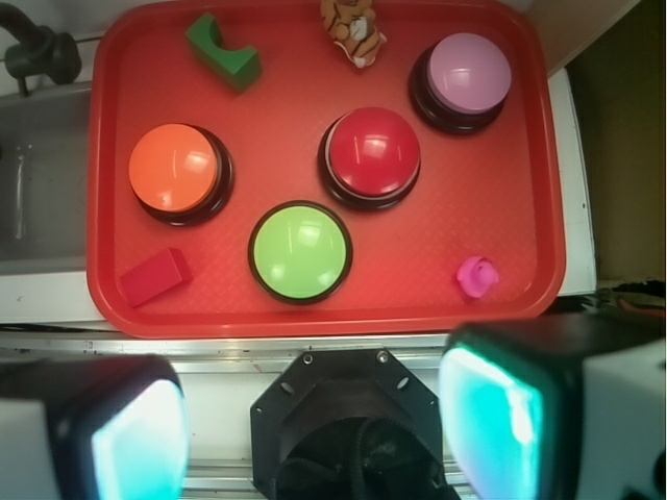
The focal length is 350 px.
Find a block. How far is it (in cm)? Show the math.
Pixel: (161, 273)
Edge pixels: (123, 291), (185, 261)
Apparent size = √((185 - 123)² + (291 - 261)²) = 69 px
True size ≈ 5.8 cm
Depth = focal length · true size / apparent size = 350 · 5.8 / 69 = 29.4 cm
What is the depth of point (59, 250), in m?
0.30
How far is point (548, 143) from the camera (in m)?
0.28
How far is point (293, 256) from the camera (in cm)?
26.1
